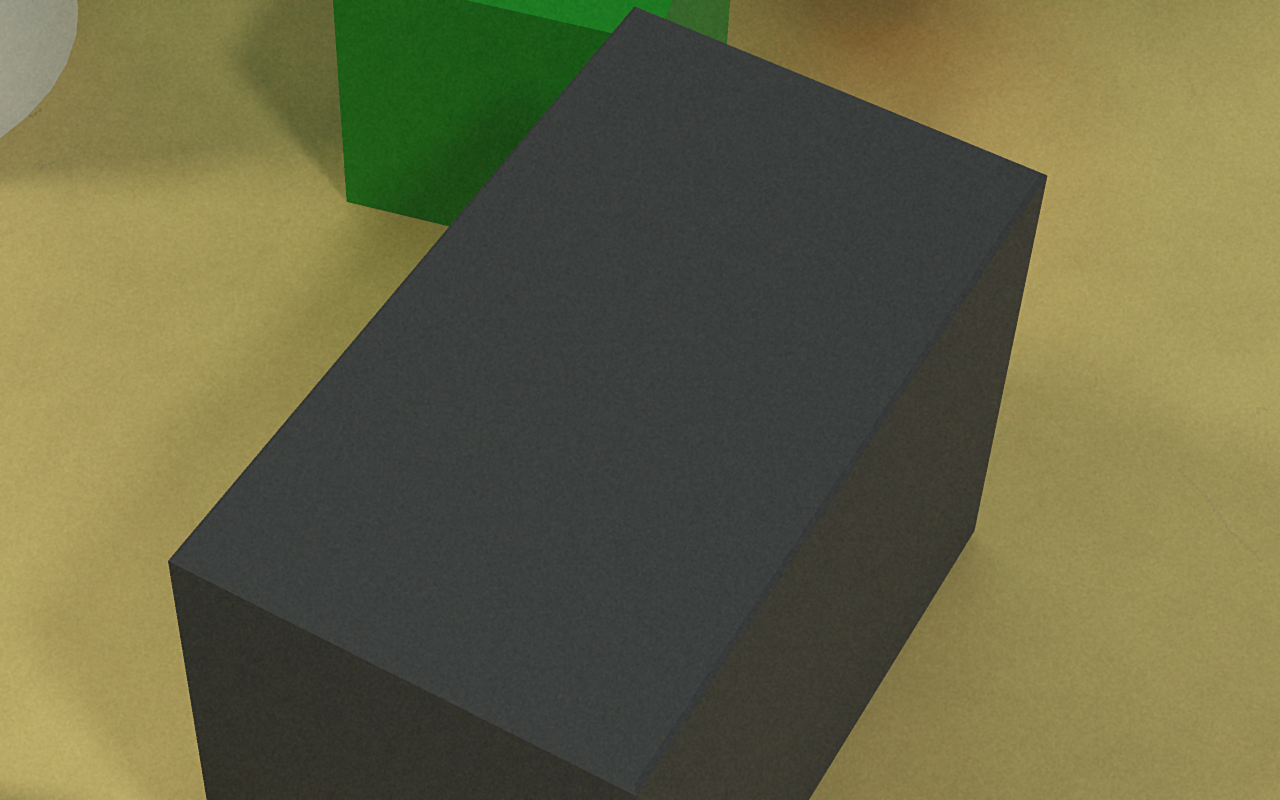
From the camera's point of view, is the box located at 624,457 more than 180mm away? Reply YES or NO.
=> YES.
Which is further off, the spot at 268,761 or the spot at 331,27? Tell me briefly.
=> The spot at 331,27.
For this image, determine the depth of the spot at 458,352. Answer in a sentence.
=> The depth is 380mm.
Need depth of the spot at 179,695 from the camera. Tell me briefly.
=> Roughly 446mm.
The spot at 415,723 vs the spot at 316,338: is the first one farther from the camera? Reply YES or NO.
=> NO.
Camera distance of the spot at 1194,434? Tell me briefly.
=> Around 487mm.
